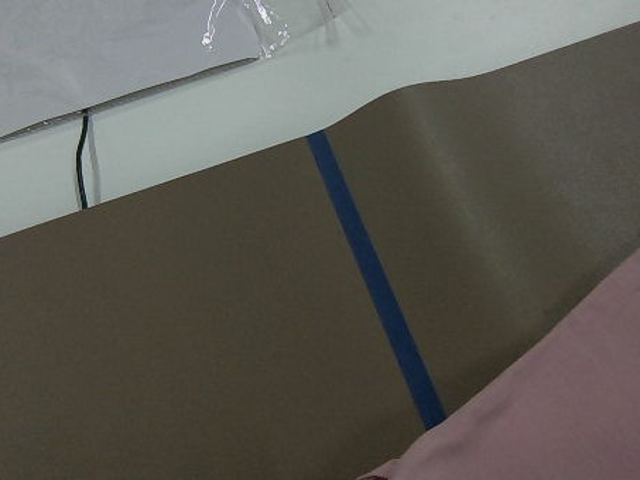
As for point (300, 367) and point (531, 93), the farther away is point (531, 93).
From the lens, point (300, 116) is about 19 inches away.
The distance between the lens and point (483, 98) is 14 inches.
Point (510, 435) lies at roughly 10 inches from the camera.
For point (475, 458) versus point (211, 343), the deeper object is point (211, 343).
